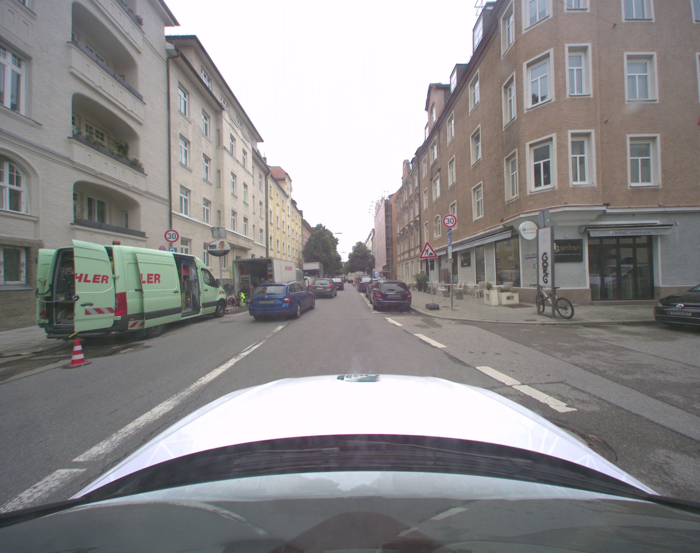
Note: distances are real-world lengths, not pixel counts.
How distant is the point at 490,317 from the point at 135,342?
35.2ft

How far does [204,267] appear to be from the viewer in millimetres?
10341

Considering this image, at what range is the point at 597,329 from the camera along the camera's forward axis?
693cm

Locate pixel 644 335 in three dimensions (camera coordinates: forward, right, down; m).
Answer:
(6.08, 6.71, 1.39)

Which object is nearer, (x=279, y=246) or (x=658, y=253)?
(x=658, y=253)

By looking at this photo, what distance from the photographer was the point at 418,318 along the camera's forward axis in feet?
32.1

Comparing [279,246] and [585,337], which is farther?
[279,246]

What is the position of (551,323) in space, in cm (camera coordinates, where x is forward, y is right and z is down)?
(782, 588, 142)

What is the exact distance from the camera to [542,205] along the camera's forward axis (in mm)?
10658

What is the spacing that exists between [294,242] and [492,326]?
165 ft

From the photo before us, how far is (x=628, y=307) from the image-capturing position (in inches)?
387

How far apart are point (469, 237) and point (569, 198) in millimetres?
6877

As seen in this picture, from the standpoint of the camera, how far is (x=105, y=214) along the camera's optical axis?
14.0m

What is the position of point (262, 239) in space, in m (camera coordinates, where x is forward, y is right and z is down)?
(34.93, -12.30, -4.62)

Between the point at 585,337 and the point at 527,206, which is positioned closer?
the point at 585,337

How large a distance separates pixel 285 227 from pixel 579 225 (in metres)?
42.8

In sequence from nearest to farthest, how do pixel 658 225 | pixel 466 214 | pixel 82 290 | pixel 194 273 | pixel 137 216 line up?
pixel 82 290 < pixel 194 273 < pixel 658 225 < pixel 137 216 < pixel 466 214

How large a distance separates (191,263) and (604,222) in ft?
53.8

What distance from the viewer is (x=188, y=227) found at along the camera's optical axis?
18.8 metres

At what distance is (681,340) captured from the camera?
555cm

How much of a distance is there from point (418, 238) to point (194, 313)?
83.6ft

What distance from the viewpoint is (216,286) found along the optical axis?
11.1m

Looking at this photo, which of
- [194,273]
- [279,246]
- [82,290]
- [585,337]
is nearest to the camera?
[585,337]
